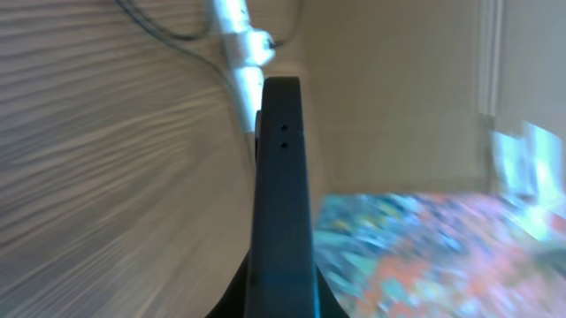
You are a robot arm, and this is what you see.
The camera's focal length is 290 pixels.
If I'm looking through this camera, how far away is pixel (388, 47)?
Approximately 0.719 m.
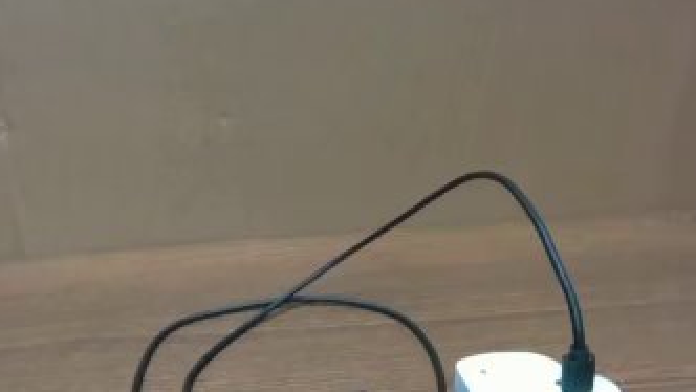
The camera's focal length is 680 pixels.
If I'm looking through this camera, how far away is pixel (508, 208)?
Approximately 0.656 m.
